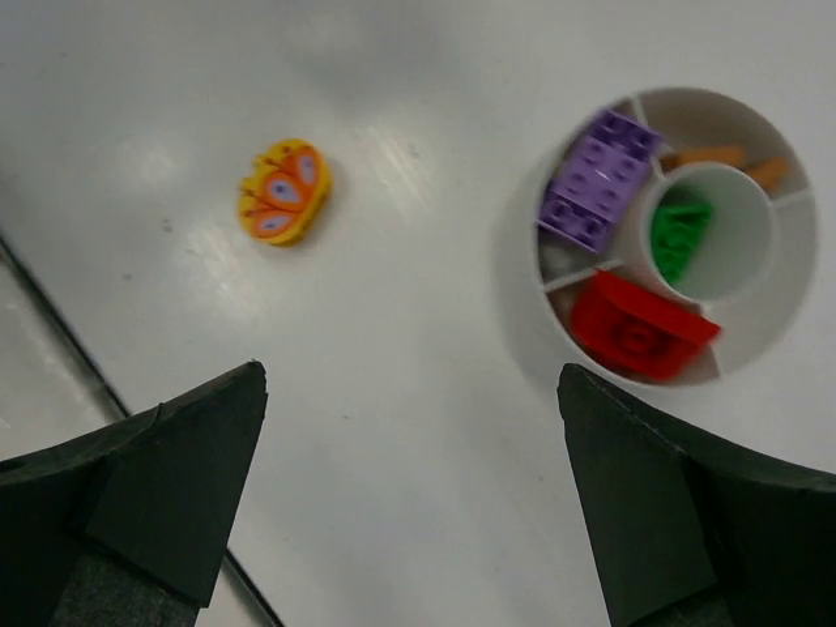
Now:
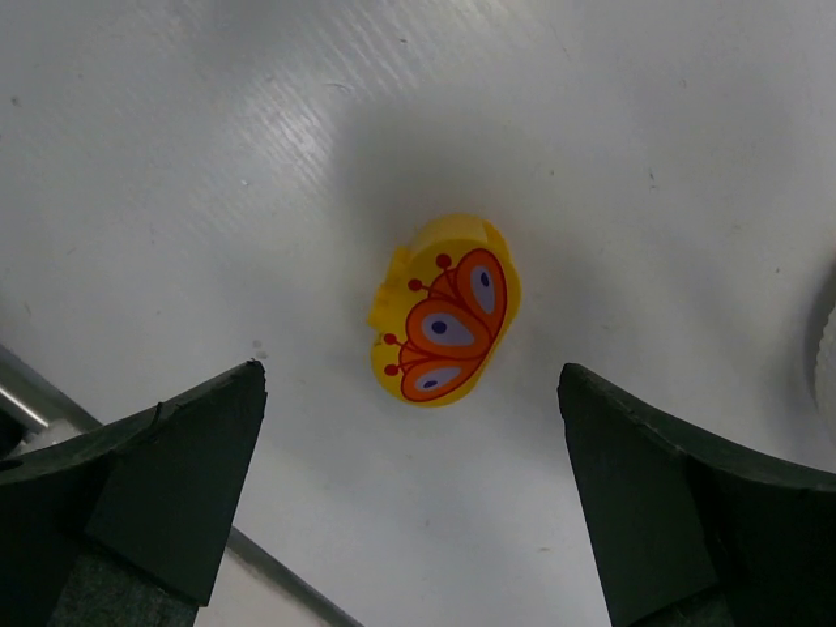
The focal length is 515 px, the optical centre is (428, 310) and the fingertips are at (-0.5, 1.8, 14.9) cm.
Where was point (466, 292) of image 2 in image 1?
[298, 170]
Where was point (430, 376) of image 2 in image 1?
[270, 220]
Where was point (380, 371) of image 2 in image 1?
[241, 215]
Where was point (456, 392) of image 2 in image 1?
[285, 233]
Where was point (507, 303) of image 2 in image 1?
[318, 180]
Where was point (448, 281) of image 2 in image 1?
[289, 162]
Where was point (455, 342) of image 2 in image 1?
[288, 199]
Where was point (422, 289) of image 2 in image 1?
[273, 164]
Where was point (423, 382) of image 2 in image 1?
[265, 224]
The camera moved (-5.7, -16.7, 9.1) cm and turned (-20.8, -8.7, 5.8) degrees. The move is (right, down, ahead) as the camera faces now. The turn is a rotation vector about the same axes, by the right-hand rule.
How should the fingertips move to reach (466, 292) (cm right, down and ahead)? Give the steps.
Match in image 1: (298, 170)
Lens distortion: small
Corrected for the turn = (298, 170) rotated by (20.8, 8.7, -5.8) degrees = (338, -42)
Parallax in y = -42 - 292 = -334 px
Pixels from centre = -42 - 310 = -352 px
Depth = (focal length · move down - pixels from centre · move ahead) / parallax = (515 · (-16.7) - (-352) · 9.1) / (-334) = (-8600.5 - (-3203.2)) / (-334) = -5397.3 / (-334) = 16.2 cm
Right of the camera = (x - centre x) · depth / focal length = (466 - 428) · 16.2 / 515 = 1.2 cm
Down from the camera = (y - centre y) · depth / focal length = (292 - 310) · 16.2 / 515 = -0.6 cm
From the fingertips = (right, down, depth) - fingertips = (1.2, -0.6, 16.2) - (-0.5, 1.8, 14.9) = (1.7, -2.4, 1.3) cm
Between the fingers? no
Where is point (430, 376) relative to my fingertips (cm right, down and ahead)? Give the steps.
Match in image 1: (270, 220)
Lens distortion: small
Corrected for the turn = (270, 220) rotated by (20.8, 8.7, -5.8) degrees = (319, 28)
Parallax in y = 28 - 376 = -348 px
Pixels from centre = 28 - 310 = -282 px
Depth = (focal length · move down - pixels from centre · move ahead) / parallax = (515 · (-16.7) - (-282) · 9.1) / (-348) = (-8600.5 - (-2566.2)) / (-348) = -6034.3 / (-348) = 17.3 cm
Right of the camera = (x - centre x) · depth / focal length = (430 - 428) · 17.3 / 515 = 0.1 cm
Down from the camera = (y - centre y) · depth / focal length = (376 - 310) · 17.3 / 515 = 2.2 cm
From the fingertips = (right, down, depth) - fingertips = (0.1, 2.2, 17.3) - (-0.5, 1.8, 14.9) = (0.6, 0.4, 2.4) cm
Between the fingers? no
